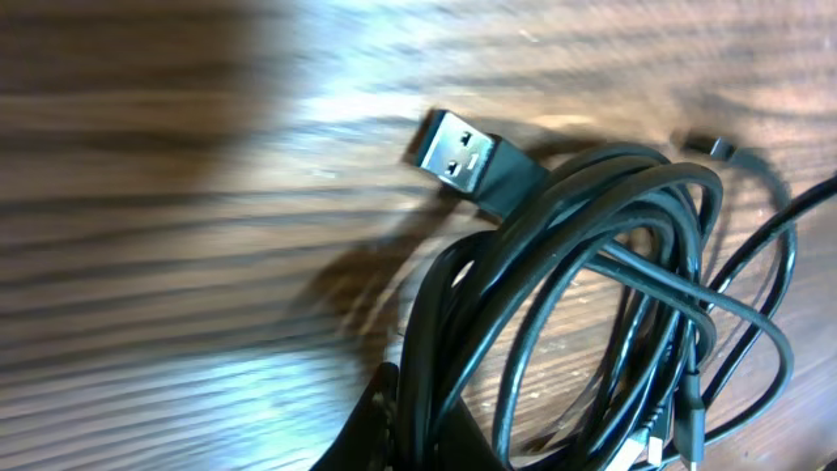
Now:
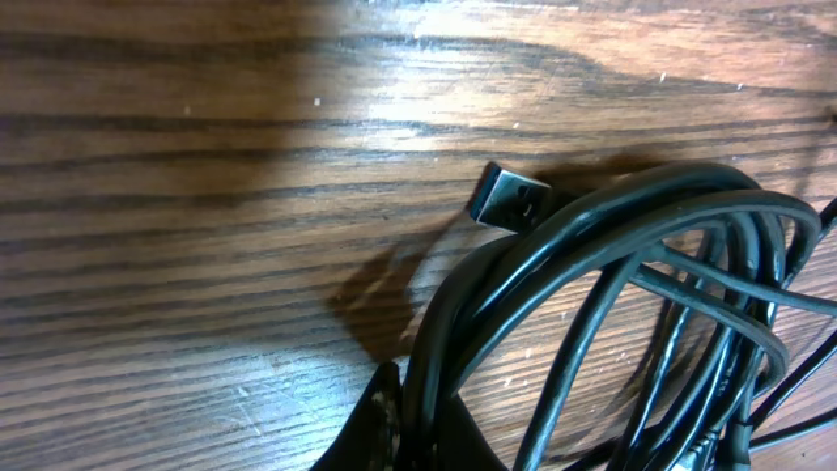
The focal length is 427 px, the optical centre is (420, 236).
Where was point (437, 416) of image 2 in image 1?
on the gripper
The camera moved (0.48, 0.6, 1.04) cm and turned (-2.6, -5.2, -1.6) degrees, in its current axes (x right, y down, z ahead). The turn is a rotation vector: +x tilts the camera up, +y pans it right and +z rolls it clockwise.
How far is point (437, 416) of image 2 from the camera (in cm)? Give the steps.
In image 1: it moves with the camera, so can't triangulate
Depth: about 7.0 cm
